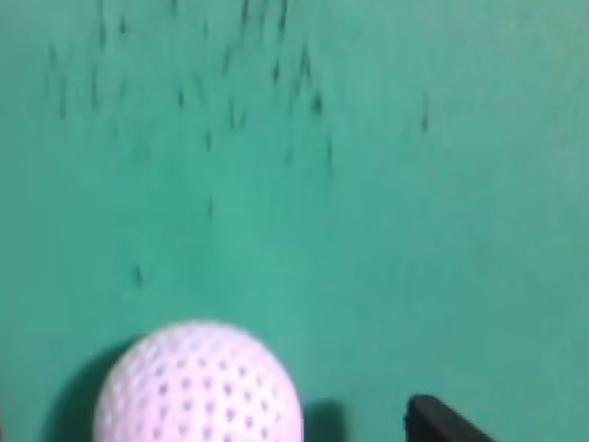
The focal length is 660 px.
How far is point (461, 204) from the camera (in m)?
0.14
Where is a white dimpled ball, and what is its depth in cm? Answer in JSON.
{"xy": [197, 431], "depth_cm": 11.8}
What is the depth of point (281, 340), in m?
0.15
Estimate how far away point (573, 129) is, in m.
0.13
